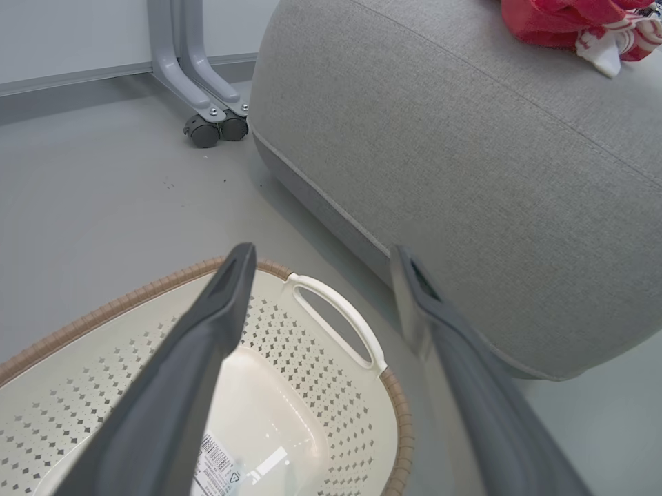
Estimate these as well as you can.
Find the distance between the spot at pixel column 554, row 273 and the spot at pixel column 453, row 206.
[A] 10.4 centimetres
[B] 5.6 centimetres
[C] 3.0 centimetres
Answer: [A] 10.4 centimetres
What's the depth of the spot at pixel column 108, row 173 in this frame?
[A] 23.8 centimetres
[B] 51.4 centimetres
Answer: [B] 51.4 centimetres
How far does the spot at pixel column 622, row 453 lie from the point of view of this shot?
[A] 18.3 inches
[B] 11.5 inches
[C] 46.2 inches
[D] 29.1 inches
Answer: [A] 18.3 inches
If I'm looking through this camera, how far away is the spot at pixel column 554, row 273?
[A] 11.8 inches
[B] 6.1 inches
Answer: [A] 11.8 inches
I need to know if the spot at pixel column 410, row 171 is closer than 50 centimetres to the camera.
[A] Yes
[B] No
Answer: [A] Yes
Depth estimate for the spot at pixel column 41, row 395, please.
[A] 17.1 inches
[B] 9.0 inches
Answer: [B] 9.0 inches
